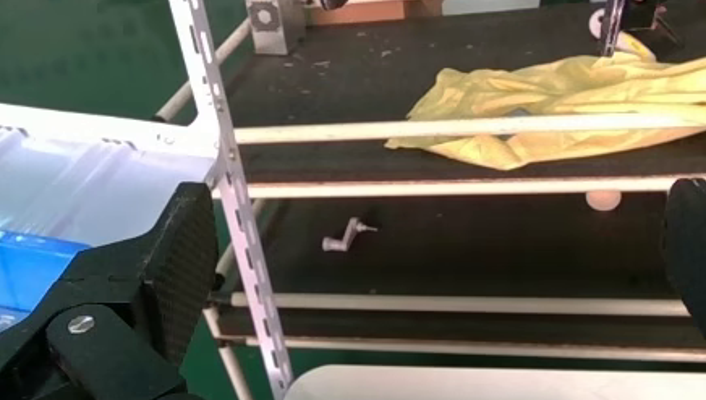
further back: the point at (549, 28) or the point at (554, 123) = The point at (549, 28).
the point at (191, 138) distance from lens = 0.68 m.
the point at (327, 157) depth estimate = 1.30 m.
